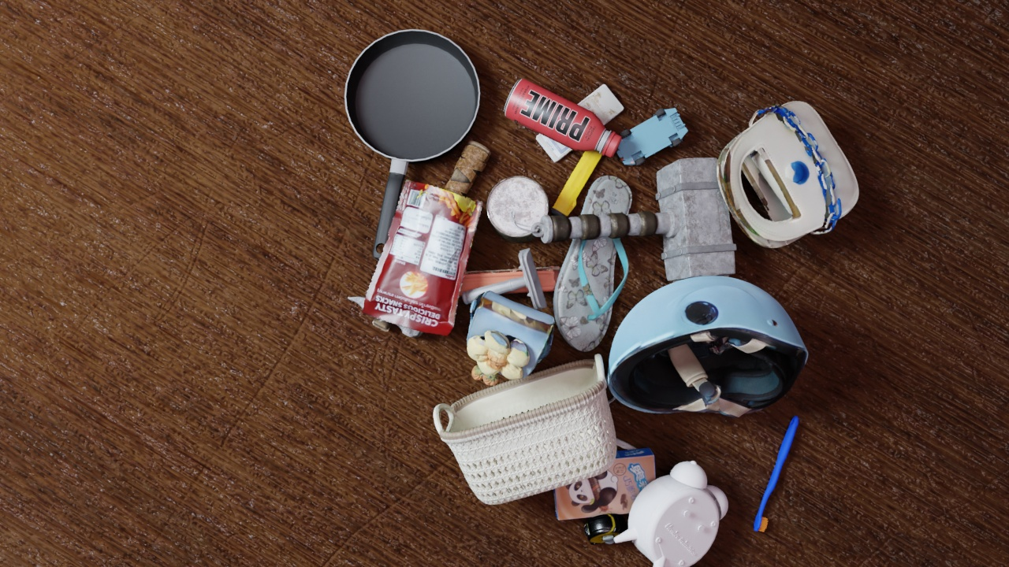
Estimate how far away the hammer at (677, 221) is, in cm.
103.6
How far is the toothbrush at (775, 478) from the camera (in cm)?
108.4
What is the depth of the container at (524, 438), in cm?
101.5
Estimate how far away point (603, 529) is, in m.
1.041
